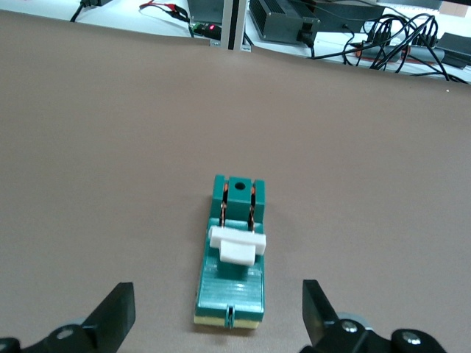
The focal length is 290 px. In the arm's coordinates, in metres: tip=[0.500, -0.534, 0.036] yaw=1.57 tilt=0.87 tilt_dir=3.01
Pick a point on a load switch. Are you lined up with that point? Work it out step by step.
Load switch: at (229, 282)
Spot straight below the gripper: (217, 298)
Offset right in the image: about 0.008 m
Offset up in the image: about 0.010 m
Image right, in the arm's axes = (cos(yaw), sin(yaw)) = (cos(1.57), sin(1.57)) = (0.001, 1.000)
Image up, in the arm's axes = (-sin(yaw), cos(yaw)) = (-1.000, 0.001)
Move = offset right * image right + offset up * image up = 0.008 * (0.001, 1.000) + 0.010 * (-1.000, 0.001) = (-0.010, 0.008) m
Goal = tip + move = (0.500, -0.534) + (-0.010, 0.008) = (0.490, -0.526) m
Length of the move = sqrt((-0.010)^2 + 0.008^2) = 0.013 m
Lined up (within 0.02 m)? 0.013 < 0.02, so yes
